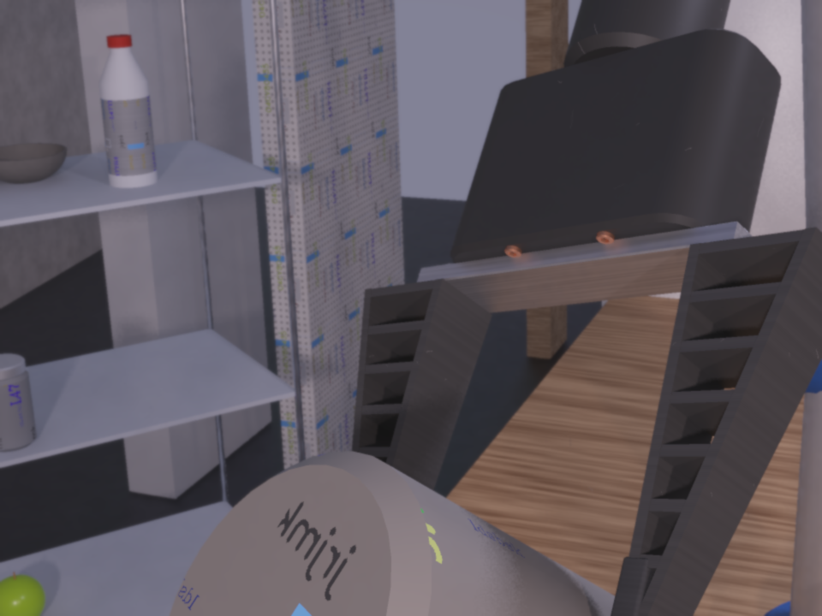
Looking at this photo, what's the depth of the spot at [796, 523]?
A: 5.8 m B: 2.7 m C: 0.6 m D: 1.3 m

C

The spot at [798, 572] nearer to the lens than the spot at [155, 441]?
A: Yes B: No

A

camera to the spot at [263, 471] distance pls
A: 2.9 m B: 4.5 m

A

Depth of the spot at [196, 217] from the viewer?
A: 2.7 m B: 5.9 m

A

